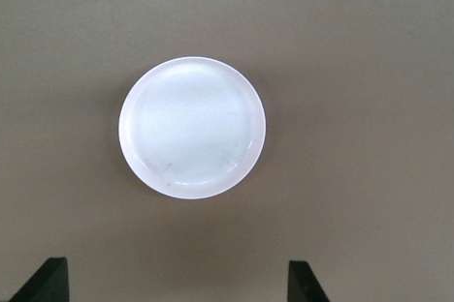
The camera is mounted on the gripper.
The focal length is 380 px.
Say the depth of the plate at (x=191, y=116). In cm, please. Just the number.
48.5
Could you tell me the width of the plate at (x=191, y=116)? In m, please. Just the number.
0.186
